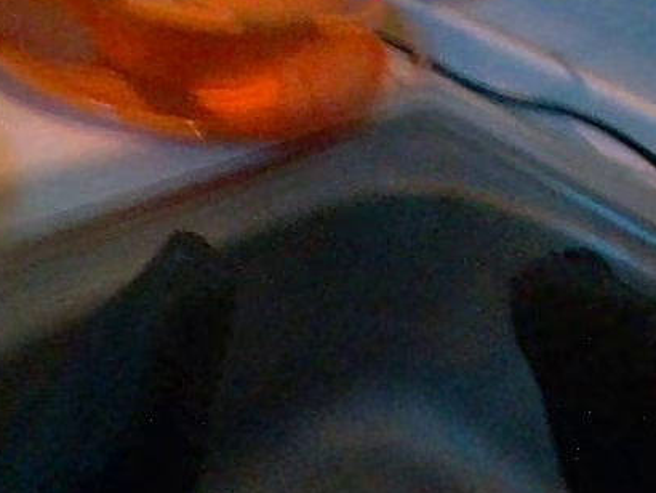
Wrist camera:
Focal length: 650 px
Question: is the point at 607,352 closer than 5 cm to the camera
(A) Yes
(B) No
Answer: B

Question: Give me the depth of the point at 191,167.
(A) 28.0 cm
(B) 15.5 cm
Answer: A

Question: Estimate the camera's range to the point at 524,143.
(A) 77.4 cm
(B) 37.6 cm
Answer: B

Question: How far is the point at 8,144 from where the picture was taken?
(A) 26.2 cm
(B) 13.6 cm
Answer: A

